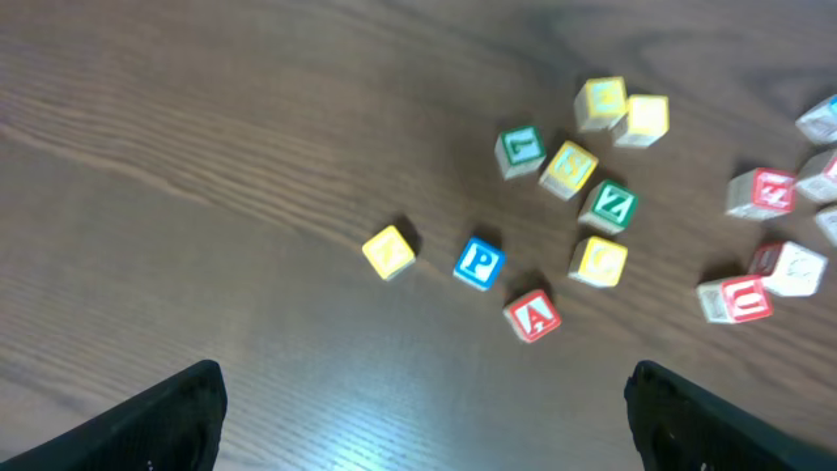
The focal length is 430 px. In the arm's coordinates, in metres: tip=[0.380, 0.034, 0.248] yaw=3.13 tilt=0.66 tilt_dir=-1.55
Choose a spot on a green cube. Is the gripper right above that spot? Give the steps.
Green cube: pixel (611, 202)
Going straight down, the gripper lands at: (426, 339)
Error right in the picture ≈ 0.143 m
Error up in the picture ≈ 0.106 m
Picture right, in the arm's axes = (cos(yaw), sin(yaw)) = (cos(3.13), sin(3.13)) = (-1.000, 0.012)
Picture up, in the arm's axes = (-sin(yaw), cos(yaw)) = (-0.012, -1.000)
Move = error right * picture right + error up * picture up = 0.143 * (-1.000, 0.012) + 0.106 * (-0.012, -1.000) = (-0.144, -0.104) m
New position = tip + move = (0.380, 0.034) + (-0.144, -0.104) = (0.236, -0.070) m
Distance to move = sqrt((-0.144)^2 + (-0.104)^2) = 0.178 m
Lined up (within 0.02 m)? 0.178 >= 0.02, so no
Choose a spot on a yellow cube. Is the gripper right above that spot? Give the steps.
Yellow cube: pixel (387, 250)
Going straight down, the gripper lands at: (426, 339)
Error right in the picture ≈ -0.030 m
Error up in the picture ≈ 0.068 m
Picture right, in the arm's axes = (cos(yaw), sin(yaw)) = (cos(3.13), sin(3.13)) = (-1.000, 0.012)
Picture up, in the arm's axes = (-sin(yaw), cos(yaw)) = (-0.012, -1.000)
Move = error right * picture right + error up * picture up = -0.030 * (-1.000, 0.012) + 0.068 * (-0.012, -1.000) = (0.029, -0.068) m
New position = tip + move = (0.380, 0.034) + (0.029, -0.068) = (0.409, -0.034) m
Distance to move = sqrt(0.029^2 + (-0.068)^2) = 0.074 m
Lined up (within 0.02 m)? 0.074 >= 0.02, so no
